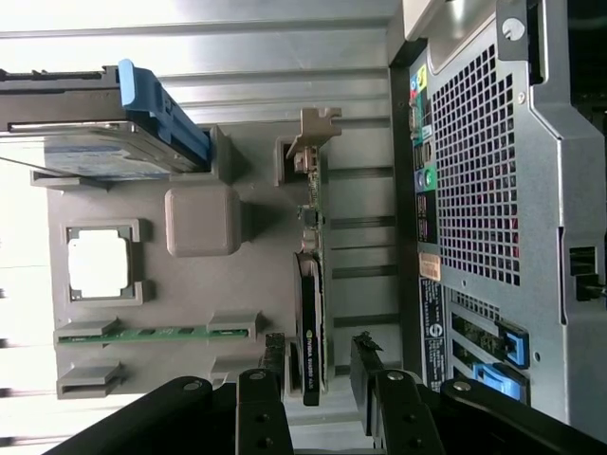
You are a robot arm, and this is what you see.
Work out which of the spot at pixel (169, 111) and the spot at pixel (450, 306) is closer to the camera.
spot at pixel (169, 111)
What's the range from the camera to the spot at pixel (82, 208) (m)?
0.285
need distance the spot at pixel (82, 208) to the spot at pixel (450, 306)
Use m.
0.289
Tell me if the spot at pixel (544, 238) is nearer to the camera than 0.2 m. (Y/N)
Y
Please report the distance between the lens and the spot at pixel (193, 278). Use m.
0.291
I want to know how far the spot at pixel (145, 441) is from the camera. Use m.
0.080
